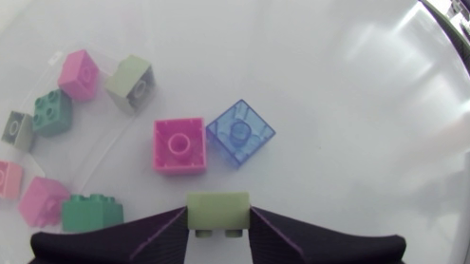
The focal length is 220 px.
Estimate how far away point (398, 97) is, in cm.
17.2
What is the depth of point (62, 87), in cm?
13.0
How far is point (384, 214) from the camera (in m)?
0.138
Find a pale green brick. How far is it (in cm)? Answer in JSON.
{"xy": [218, 205], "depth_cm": 10.0}
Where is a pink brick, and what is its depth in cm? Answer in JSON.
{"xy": [178, 145], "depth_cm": 13.1}
